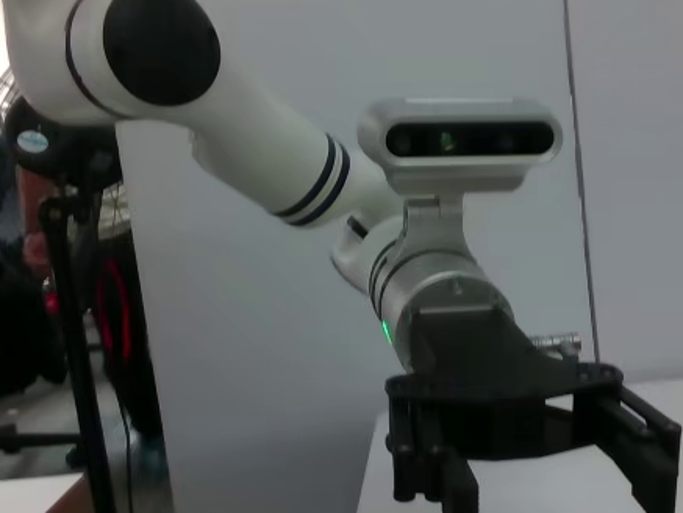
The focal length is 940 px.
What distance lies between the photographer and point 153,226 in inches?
33.79

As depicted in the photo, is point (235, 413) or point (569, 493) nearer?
point (569, 493)

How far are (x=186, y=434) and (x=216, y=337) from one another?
0.097 m

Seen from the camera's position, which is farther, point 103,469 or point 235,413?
point 103,469

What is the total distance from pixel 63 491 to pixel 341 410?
0.557 m

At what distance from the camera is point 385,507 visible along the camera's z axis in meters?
0.658

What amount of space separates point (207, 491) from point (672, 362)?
43.9 cm

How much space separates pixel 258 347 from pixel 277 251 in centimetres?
9.1

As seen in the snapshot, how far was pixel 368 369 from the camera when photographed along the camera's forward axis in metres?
0.856

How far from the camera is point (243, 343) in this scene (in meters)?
0.867

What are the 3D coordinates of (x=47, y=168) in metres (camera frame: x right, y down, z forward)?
(-0.519, -0.157, 1.719)

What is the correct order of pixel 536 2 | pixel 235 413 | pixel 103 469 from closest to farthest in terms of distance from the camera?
pixel 536 2 → pixel 235 413 → pixel 103 469

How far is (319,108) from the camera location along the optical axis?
0.808 meters

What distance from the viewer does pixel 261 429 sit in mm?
879

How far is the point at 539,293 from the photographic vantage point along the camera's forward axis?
2.679 ft

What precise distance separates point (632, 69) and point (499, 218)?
0.165m

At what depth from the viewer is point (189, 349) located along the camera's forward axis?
0.875 meters

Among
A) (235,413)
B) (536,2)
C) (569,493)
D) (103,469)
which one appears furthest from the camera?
(103,469)

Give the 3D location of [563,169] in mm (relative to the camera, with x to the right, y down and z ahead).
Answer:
(188, -74, 792)

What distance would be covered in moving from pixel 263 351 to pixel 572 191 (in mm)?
310

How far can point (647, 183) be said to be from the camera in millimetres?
787

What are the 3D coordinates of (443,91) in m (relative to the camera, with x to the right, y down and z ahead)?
(0.086, -0.139, 0.791)
